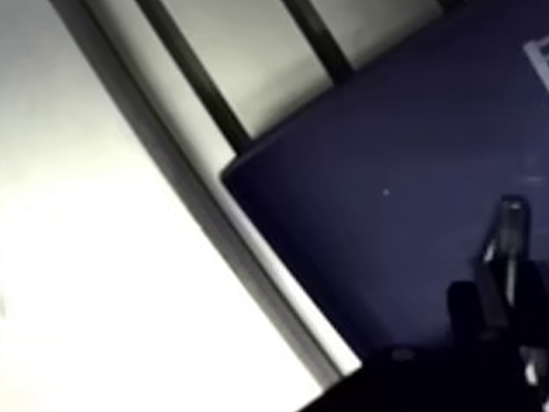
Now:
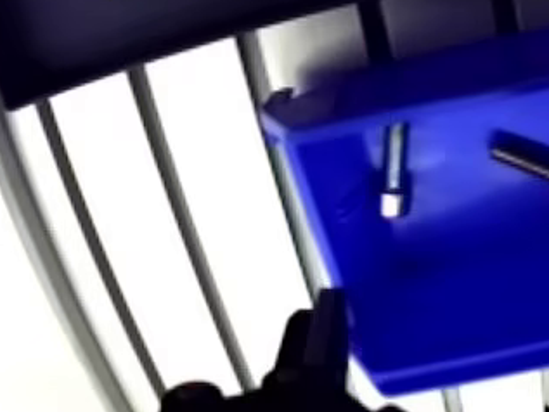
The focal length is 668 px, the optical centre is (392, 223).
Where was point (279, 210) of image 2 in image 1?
out of view
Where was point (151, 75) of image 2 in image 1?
hidden
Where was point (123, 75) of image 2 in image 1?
hidden
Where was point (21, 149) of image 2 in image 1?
out of view
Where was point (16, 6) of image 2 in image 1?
[365, 309]
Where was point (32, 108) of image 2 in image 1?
hidden
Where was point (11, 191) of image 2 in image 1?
out of view
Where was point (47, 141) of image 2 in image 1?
out of view
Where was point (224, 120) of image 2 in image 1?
out of view
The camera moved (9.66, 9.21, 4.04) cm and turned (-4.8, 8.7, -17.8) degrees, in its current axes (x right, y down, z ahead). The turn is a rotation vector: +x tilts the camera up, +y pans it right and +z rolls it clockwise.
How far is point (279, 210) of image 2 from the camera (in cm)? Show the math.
Match in image 1: out of view, so can't triangulate
Depth by eye: about 28.2 cm
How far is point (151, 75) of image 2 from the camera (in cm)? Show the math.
Match in image 1: hidden, so can't triangulate
Depth by eye: about 25.5 cm
